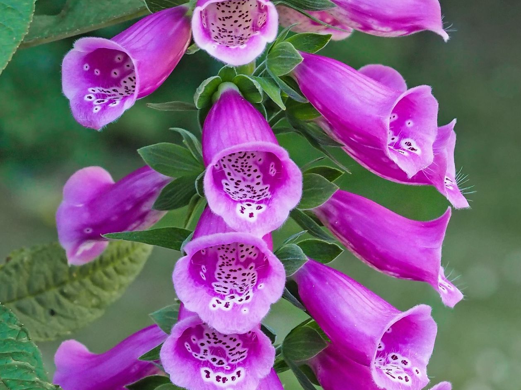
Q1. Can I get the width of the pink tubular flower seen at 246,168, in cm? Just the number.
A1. 2.5

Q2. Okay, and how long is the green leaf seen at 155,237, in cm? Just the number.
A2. 2.5

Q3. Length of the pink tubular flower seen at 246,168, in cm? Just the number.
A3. 4.4

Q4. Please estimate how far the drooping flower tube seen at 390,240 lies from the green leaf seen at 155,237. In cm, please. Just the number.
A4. 7.6

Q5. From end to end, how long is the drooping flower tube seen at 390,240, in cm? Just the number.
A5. 5.2

